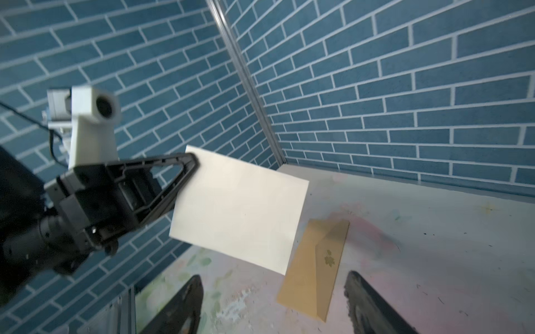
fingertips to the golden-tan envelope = 354 millimetres
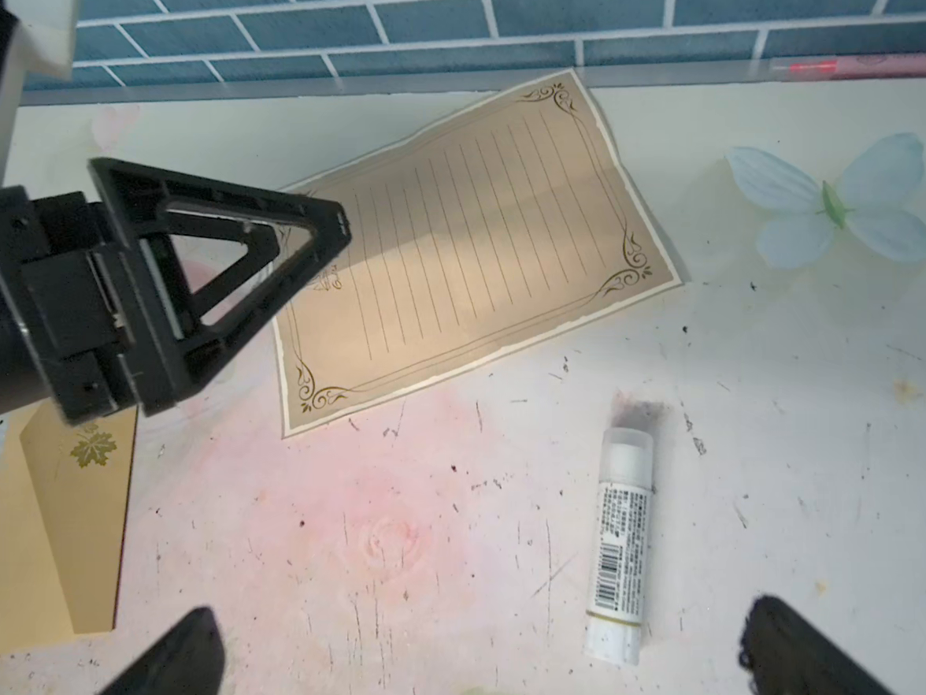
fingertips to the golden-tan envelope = 382 millimetres
